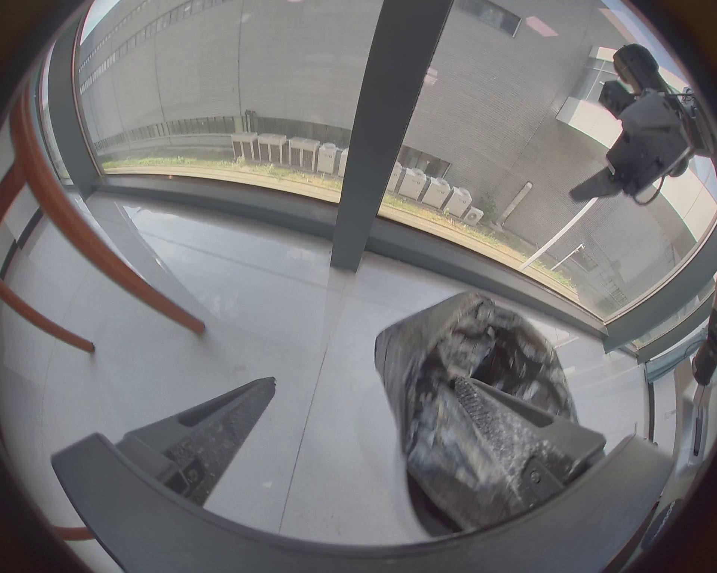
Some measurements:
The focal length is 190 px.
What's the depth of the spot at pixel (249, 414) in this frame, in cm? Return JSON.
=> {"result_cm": 7.1}
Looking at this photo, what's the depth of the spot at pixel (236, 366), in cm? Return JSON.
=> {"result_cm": 27.8}
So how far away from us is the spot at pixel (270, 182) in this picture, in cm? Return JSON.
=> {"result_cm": 43.7}
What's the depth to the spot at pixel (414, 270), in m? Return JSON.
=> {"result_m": 0.471}
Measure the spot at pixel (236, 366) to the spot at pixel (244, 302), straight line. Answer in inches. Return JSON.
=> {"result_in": 4.7}
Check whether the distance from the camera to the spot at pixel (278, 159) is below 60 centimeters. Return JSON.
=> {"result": true}
